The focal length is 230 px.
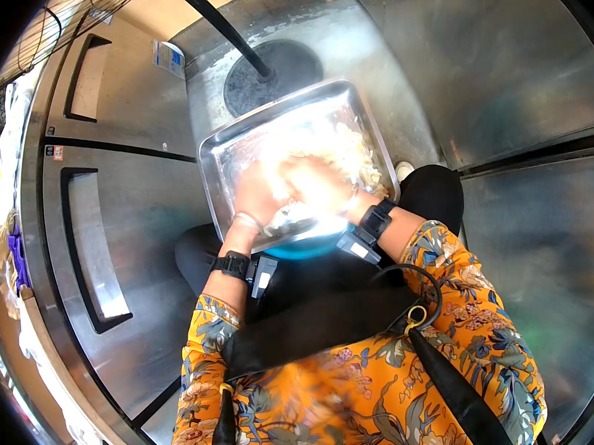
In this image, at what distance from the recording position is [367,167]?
0.436 metres

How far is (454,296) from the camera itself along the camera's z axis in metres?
0.197

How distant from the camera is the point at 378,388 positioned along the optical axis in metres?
0.150

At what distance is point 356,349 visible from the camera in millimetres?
198

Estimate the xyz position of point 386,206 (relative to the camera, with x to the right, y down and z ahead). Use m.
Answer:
(0.126, -0.023, 0.306)

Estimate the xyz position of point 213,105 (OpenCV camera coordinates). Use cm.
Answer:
(-38.7, -53.3, 90.1)

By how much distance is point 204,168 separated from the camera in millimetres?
496

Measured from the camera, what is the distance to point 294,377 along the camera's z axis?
0.598 ft

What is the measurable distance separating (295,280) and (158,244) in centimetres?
36.0

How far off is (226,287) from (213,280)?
0.023 meters

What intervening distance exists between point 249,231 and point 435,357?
293 mm

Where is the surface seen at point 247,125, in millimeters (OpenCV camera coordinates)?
(-120, -229, 498)

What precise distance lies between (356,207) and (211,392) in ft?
1.017

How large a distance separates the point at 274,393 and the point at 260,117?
1.703 feet

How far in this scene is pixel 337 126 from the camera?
43.6 centimetres

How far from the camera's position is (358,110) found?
1.365 ft

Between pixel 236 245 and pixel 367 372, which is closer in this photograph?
pixel 367 372

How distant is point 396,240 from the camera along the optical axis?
29.3cm

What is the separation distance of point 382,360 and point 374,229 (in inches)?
7.25
